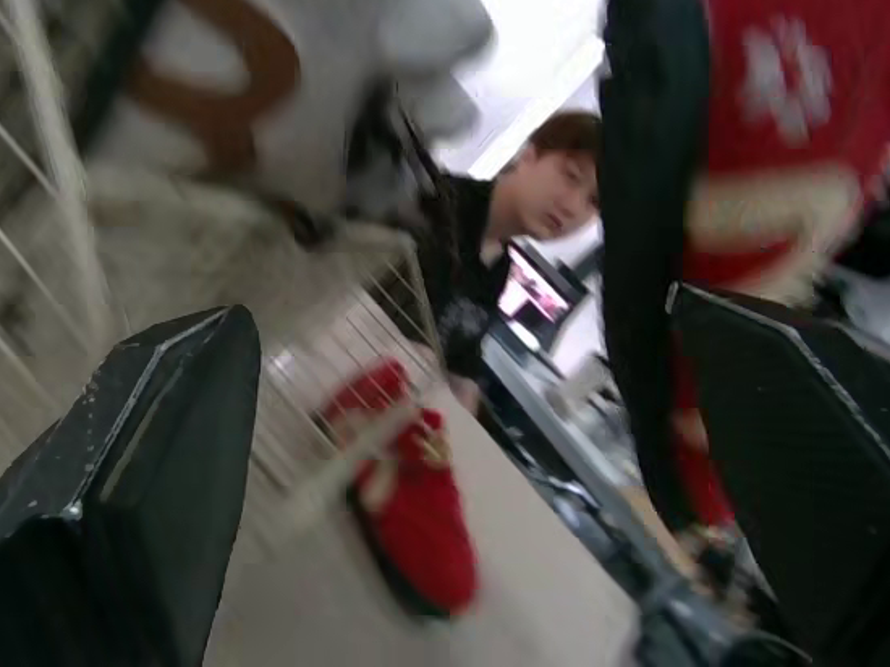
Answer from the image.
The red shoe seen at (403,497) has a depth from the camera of 406 millimeters.
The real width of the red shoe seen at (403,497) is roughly 67 millimeters.
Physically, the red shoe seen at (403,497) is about 107 millimeters in length.
